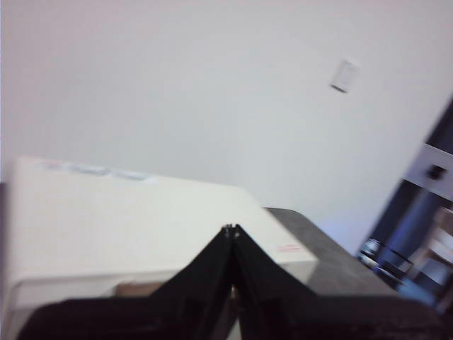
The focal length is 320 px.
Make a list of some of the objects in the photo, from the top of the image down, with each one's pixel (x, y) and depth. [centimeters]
1. white light switch: [347, 71], 102.5 cm
2. white table: [73, 230], 29.1 cm

